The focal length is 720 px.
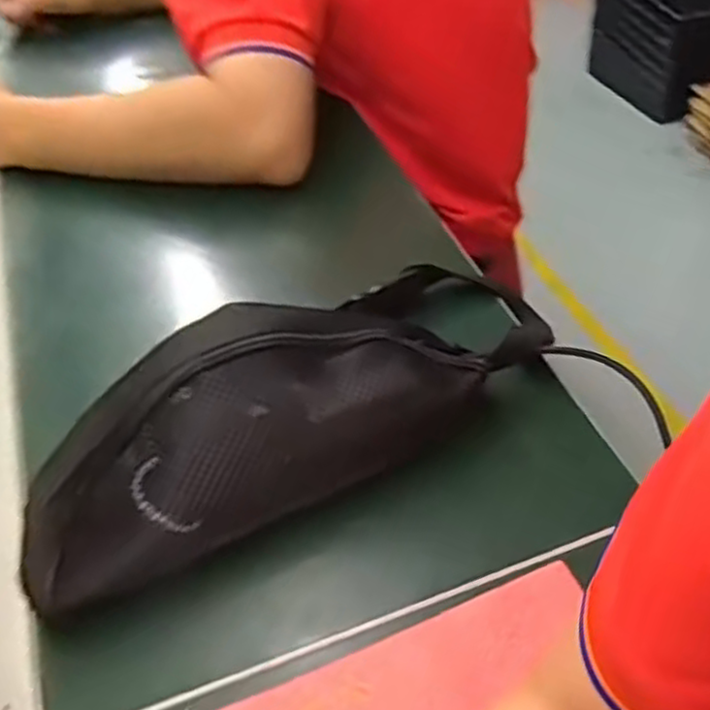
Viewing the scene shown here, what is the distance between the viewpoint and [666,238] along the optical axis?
6.625ft

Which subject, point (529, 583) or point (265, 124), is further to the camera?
point (265, 124)

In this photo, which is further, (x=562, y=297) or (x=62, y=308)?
(x=562, y=297)

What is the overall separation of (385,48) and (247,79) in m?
0.179

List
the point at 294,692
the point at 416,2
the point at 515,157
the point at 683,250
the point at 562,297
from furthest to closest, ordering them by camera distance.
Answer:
the point at 683,250 → the point at 562,297 → the point at 515,157 → the point at 416,2 → the point at 294,692

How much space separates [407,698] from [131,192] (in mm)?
561

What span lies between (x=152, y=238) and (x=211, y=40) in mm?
168

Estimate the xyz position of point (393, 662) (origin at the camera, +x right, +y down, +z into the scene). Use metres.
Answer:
(0.018, 0.152, 0.344)

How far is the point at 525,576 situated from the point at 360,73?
1.980ft

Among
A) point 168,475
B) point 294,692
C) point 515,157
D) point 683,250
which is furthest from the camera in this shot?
point 683,250

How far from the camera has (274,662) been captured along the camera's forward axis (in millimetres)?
367

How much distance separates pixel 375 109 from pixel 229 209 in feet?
0.747

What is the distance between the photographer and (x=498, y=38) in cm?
83.8

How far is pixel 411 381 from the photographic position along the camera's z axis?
44.3 cm

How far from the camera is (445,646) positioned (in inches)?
13.60

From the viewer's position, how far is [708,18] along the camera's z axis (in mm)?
2172

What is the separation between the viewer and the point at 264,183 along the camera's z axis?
2.330ft

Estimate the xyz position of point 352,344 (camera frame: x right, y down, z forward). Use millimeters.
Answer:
(1, -4, 446)

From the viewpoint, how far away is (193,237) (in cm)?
71.1

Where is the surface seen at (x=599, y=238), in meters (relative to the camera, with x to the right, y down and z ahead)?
(0.707, -0.335, 2.071)

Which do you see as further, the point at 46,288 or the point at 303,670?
the point at 46,288

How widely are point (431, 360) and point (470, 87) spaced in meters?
0.491

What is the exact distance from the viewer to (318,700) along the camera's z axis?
0.339m
